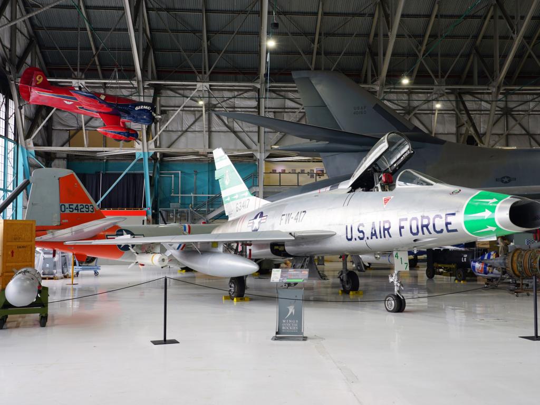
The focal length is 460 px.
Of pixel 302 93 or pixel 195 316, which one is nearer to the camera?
pixel 195 316

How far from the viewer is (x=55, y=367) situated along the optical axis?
4180 millimetres

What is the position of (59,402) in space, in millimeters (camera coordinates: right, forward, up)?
(-1487, 3248, -1413)

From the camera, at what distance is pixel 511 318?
7109 millimetres

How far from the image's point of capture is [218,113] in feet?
31.0

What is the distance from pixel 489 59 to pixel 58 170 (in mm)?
22245

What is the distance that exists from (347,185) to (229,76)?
18.5 meters

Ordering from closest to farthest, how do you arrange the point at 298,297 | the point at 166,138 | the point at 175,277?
the point at 298,297 → the point at 175,277 → the point at 166,138

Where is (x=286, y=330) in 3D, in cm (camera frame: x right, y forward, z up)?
(20, 553, -154)

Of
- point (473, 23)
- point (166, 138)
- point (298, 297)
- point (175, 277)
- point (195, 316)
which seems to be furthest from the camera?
point (166, 138)

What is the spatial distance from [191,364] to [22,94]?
17.5 metres

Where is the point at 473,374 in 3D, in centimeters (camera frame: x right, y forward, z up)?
(175, 395, -148)

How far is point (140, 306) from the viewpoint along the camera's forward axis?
8.52 meters

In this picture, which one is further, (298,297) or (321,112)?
(321,112)

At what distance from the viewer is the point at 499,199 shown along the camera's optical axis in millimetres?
5887

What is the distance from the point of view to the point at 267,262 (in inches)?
704

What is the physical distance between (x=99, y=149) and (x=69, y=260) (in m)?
7.80

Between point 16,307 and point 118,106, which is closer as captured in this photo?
point 16,307

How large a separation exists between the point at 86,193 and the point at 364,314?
29.1 ft

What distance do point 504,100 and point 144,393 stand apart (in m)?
27.7

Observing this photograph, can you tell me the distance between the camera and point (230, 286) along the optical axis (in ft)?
31.8

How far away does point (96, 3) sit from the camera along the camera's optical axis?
21.2 metres

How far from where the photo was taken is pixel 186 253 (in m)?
10.2
